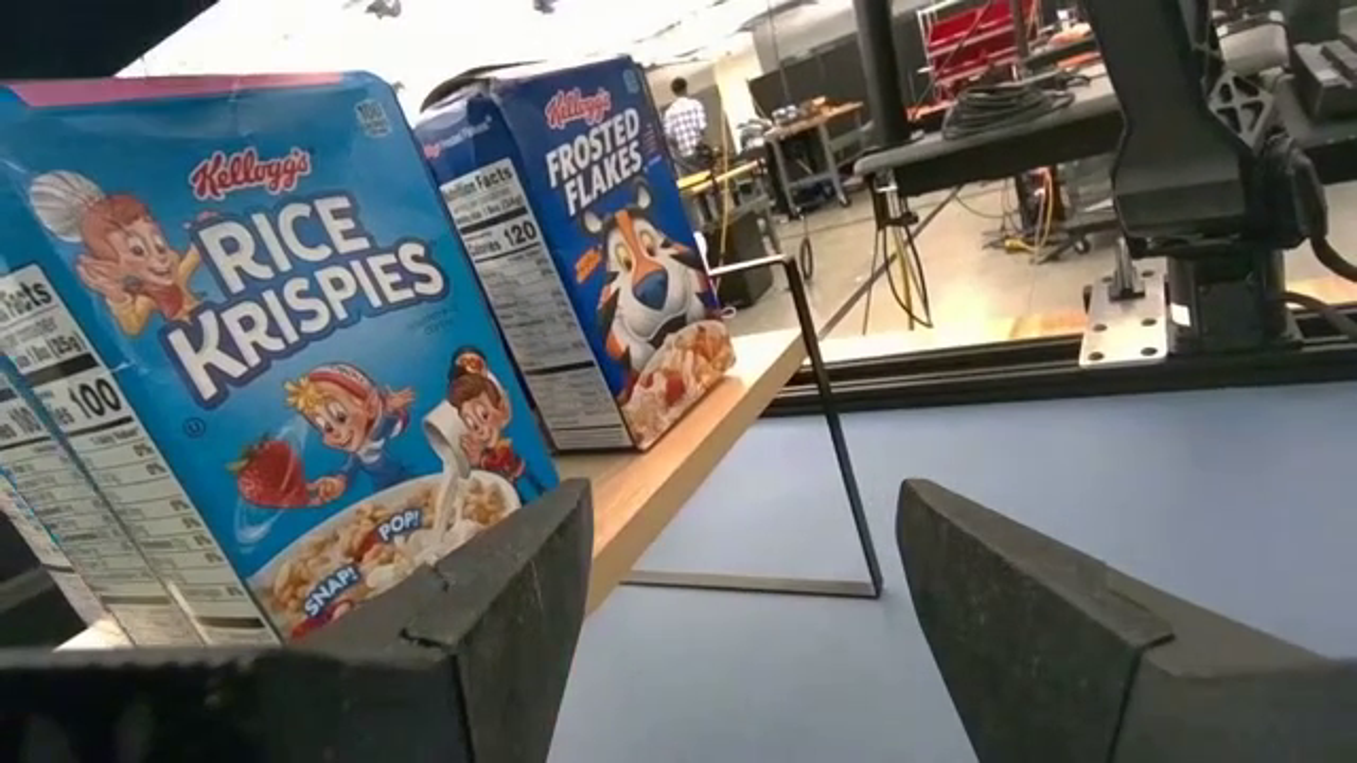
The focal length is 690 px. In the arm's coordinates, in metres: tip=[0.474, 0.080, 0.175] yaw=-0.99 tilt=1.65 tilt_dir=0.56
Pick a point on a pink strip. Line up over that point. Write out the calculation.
Pink strip: at (58, 92)
Going straight down, the gripper lands: below the image
Offset right in the image: about -0.082 m
Offset up in the image: about 0.008 m
Image right, in the arm's axes = (cos(yaw), sin(yaw)) = (cos(-0.99), sin(-0.99)) = (0.549, -0.836)
Image up, in the arm's axes = (-sin(yaw), cos(yaw)) = (0.836, 0.549)
Move = offset right * image right + offset up * image up = -0.082 * (0.549, -0.836) + 0.008 * (0.836, 0.549) = (-0.038, 0.073) m
Target = tip + move = (0.474, 0.080) + (-0.038, 0.073) = (0.436, 0.153) m
Length of the move = sqrt((-0.038)^2 + 0.073^2) = 0.082 m
Lined up before the move (within 0.02 m)? 0.082 >= 0.02, so no
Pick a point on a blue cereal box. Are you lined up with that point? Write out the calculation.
Blue cereal box: at (251, 342)
Going straight down, the gripper lands: below the image
Offset right in the image: about -0.075 m
Offset up in the image: about 0.015 m
Image right, in the arm's axes = (cos(yaw), sin(yaw)) = (cos(-0.99), sin(-0.99)) = (0.549, -0.836)
Image up, in the arm's axes = (-sin(yaw), cos(yaw)) = (0.836, 0.549)
Move = offset right * image right + offset up * image up = -0.075 * (0.549, -0.836) + 0.015 * (0.836, 0.549) = (-0.029, 0.071) m
Target = tip + move = (0.474, 0.080) + (-0.029, 0.071) = (0.445, 0.151) m
Length of the move = sqrt((-0.029)^2 + 0.071^2) = 0.077 m
Lined up (within 0.02 m)? 0.077 >= 0.02, so no
